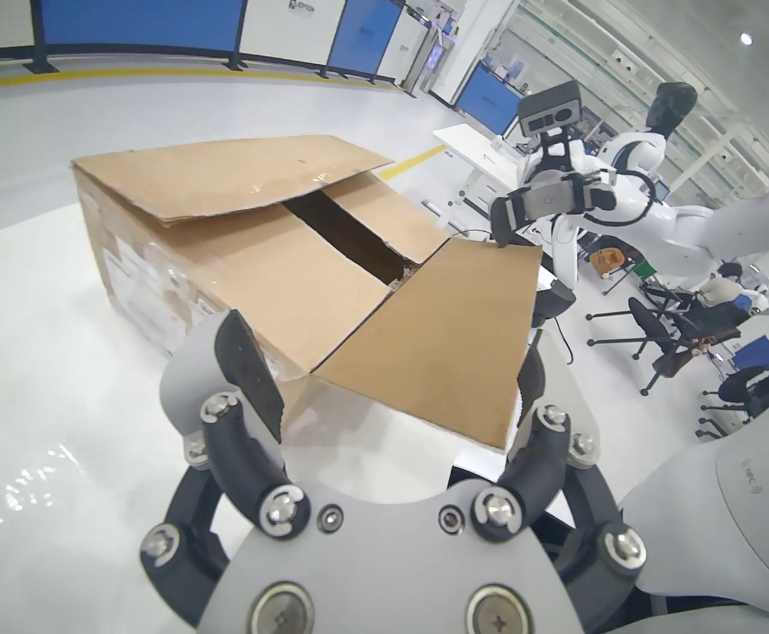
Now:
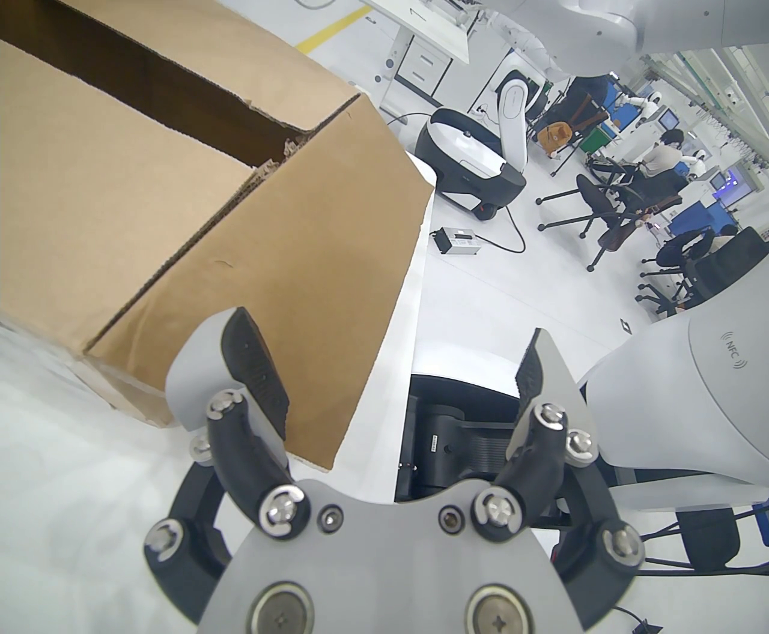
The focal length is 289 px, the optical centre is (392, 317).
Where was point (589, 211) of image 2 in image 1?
[641, 334]
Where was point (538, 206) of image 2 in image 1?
[588, 321]
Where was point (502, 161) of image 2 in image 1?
[553, 277]
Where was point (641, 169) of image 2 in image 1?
[699, 298]
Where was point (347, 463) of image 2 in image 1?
hidden
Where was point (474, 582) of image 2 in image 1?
on the gripper
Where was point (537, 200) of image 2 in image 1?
[587, 316]
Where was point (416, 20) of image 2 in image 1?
[487, 164]
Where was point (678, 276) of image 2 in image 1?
[744, 414]
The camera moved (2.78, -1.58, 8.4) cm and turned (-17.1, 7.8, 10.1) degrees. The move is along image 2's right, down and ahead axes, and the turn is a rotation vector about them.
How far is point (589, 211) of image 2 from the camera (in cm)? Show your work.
Match in image 1: (641, 334)
Lens distortion: too large to triangulate
Depth by eye: about 318.0 cm
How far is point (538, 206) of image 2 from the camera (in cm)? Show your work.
Match in image 1: (588, 321)
Lens distortion: small
Without the rotation = (588, 321) rotated by (17.1, -7.8, -10.1) degrees = (534, 205)
Parallax in x = 534 - 538 = -4 px, too small to triangulate
Depth by eye: about 268.2 cm
